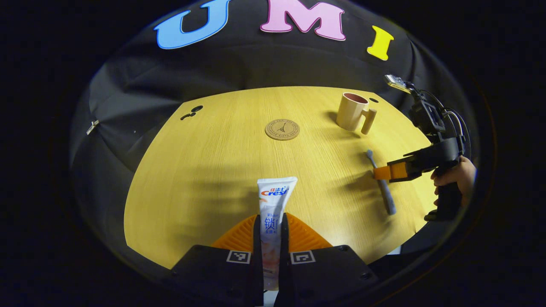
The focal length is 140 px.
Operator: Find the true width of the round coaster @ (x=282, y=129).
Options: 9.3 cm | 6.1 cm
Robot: 9.3 cm
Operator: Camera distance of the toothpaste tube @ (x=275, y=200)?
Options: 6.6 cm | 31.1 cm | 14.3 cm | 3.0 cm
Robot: 14.3 cm
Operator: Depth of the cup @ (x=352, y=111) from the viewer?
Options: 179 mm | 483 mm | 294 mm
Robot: 294 mm
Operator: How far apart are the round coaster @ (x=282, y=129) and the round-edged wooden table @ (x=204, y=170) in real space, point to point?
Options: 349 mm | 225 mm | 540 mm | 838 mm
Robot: 225 mm
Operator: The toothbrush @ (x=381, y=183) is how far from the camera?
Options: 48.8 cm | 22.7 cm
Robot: 22.7 cm
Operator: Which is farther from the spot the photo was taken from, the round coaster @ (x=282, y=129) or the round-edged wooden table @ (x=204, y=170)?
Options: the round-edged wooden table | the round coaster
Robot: the round coaster
